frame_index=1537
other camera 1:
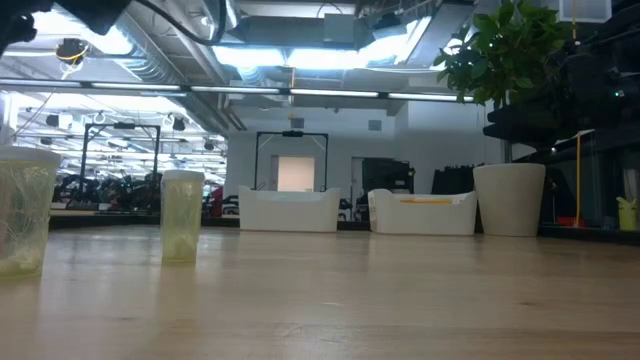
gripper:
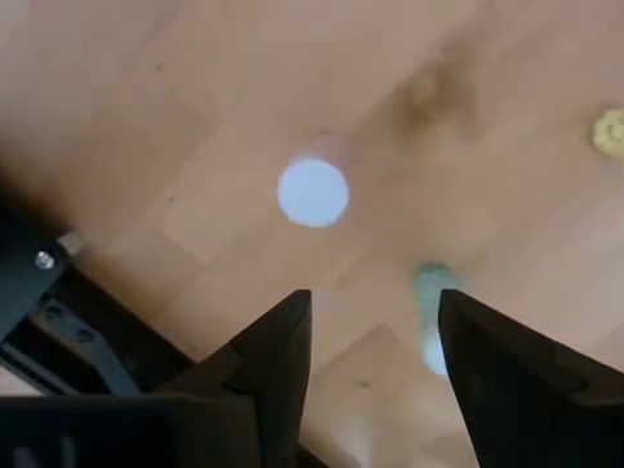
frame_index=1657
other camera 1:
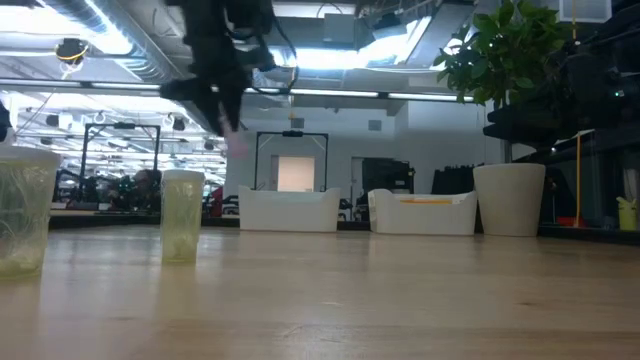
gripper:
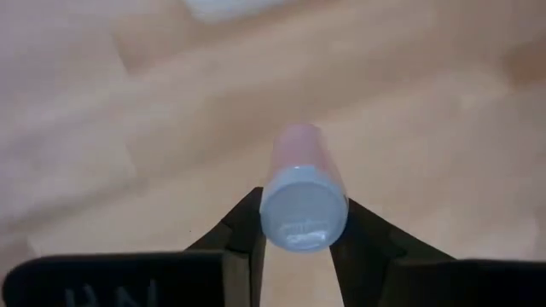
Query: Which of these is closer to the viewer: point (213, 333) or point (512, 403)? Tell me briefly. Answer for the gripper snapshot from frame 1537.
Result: Looks like point (512, 403).
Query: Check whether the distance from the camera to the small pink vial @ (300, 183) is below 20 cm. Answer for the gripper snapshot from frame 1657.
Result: Yep.
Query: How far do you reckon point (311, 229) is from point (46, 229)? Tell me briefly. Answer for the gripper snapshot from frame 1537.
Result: The distance is about 15.0 cm.
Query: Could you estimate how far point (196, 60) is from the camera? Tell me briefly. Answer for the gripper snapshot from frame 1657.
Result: Point (196, 60) sits about 23.5 cm away.
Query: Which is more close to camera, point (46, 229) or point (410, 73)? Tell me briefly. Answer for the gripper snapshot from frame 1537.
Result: Point (410, 73) is in front.
